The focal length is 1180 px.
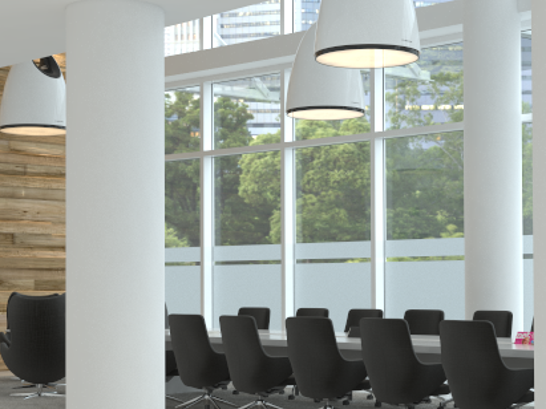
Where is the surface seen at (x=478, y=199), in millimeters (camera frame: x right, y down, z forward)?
(2309, -50, 13151)

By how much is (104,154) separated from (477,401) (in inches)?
124

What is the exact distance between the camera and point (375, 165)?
1523cm

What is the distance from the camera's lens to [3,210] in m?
17.2

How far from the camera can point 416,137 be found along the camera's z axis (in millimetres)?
14982

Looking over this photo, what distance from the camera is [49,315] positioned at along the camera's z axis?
12.7 metres

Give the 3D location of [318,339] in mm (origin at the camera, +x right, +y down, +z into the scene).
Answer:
(361, 1077, 9353)

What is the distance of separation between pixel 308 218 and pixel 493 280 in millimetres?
3791

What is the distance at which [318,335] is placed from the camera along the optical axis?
30.7 ft

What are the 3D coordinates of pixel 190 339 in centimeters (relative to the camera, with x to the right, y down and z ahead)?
(-74, 121, 1052)

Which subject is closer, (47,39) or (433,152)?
(47,39)

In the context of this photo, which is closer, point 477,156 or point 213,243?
point 477,156

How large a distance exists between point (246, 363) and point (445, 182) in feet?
18.0

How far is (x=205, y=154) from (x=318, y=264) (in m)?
2.61

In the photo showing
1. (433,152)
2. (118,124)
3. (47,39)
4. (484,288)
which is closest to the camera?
(118,124)

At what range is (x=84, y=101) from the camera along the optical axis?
778 cm

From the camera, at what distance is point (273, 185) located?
16670 mm

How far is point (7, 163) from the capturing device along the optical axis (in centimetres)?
1730

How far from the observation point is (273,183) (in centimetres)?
1667

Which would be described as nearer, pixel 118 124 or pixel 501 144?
pixel 118 124

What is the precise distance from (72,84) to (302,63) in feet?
17.0

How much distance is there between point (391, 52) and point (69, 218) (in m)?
3.11

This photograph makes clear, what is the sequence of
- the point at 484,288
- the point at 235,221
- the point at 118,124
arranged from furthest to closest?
the point at 235,221
the point at 484,288
the point at 118,124
